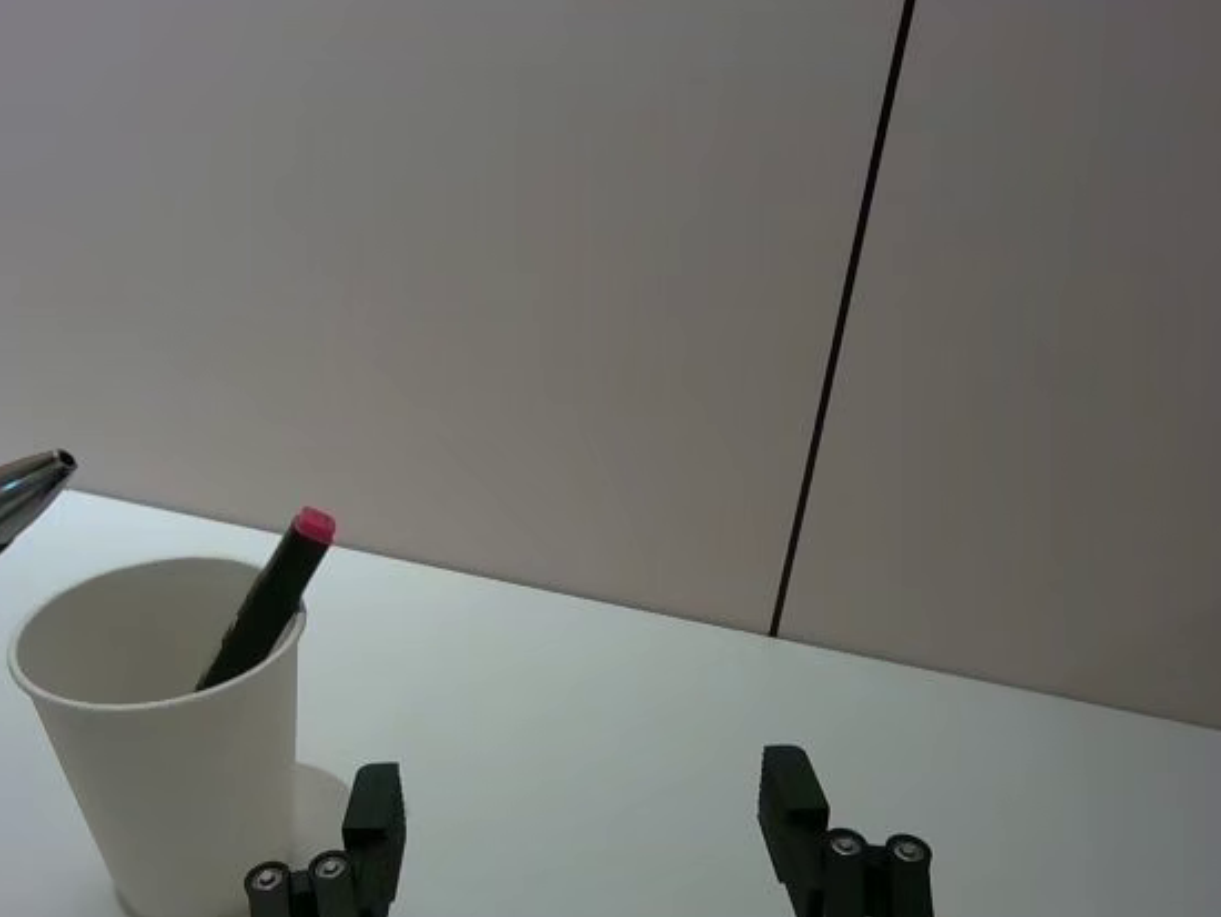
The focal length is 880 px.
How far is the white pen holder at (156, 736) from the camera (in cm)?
27.2
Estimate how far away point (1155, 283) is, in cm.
36.5
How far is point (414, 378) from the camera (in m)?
0.49
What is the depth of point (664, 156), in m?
0.40
